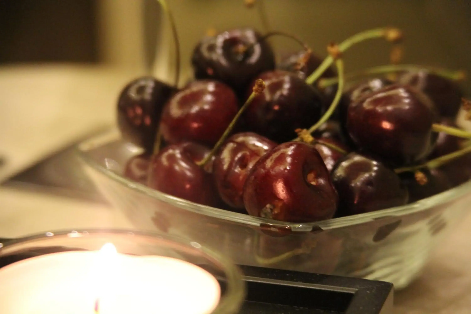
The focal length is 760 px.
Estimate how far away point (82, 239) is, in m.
0.191
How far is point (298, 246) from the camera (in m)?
0.195
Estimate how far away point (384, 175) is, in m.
0.205
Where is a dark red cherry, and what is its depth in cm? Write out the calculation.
Position in the image: (290, 186)
Edges: (245, 182), (335, 189)
Size in pixels = √((335 - 245)² + (189 - 182)²) = 90 px
Physical size ≈ 2.3 cm
Distance from the camera = focal length · physical size / size in pixels = 760 · 2.3 / 90 = 19.4 cm
